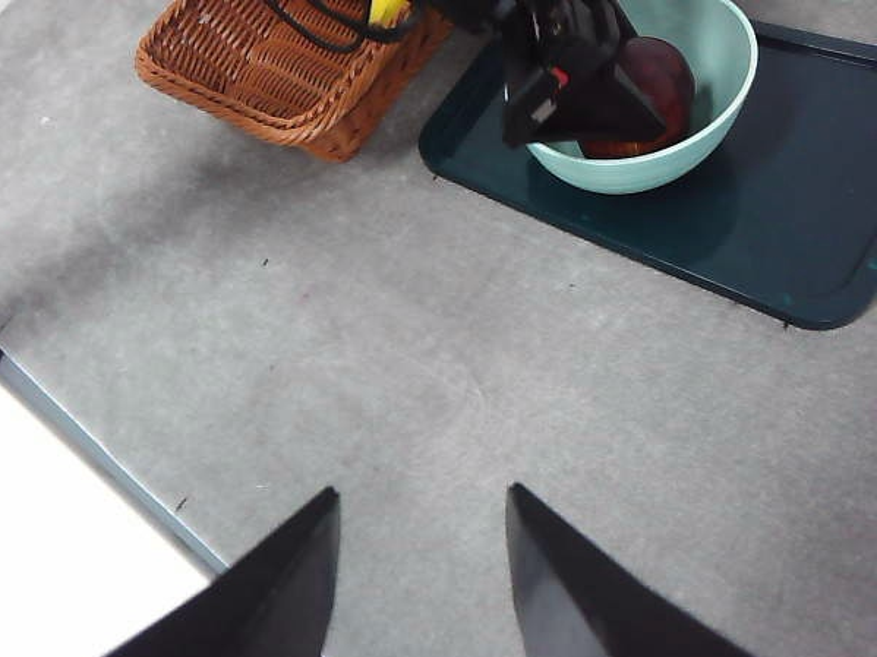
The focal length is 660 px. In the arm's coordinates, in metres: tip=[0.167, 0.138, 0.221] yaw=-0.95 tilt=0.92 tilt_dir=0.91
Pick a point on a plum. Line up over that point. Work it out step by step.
Plum: pixel (652, 81)
Spot straight below the gripper: (575, 623)
Error right in the image ≈ 0.069 m
Error up in the image ≈ 0.232 m
Image right, in the arm's axes = (cos(yaw), sin(yaw)) = (cos(-0.95), sin(-0.95)) = (0.582, -0.813)
Image up, in the arm's axes = (-sin(yaw), cos(yaw)) = (0.813, 0.582)
Move = error right · image right + error up · image up = 0.069 · (0.582, -0.813) + 0.232 · (0.813, 0.582) = (0.229, 0.079) m
Goal = tip + move = (0.167, 0.138) + (0.229, 0.079) = (0.396, 0.217) m
Distance to move = √(0.229² + 0.079²) = 0.242 m
Lined up already (within 0.02 m)? 0.242 ≥ 0.02, so no
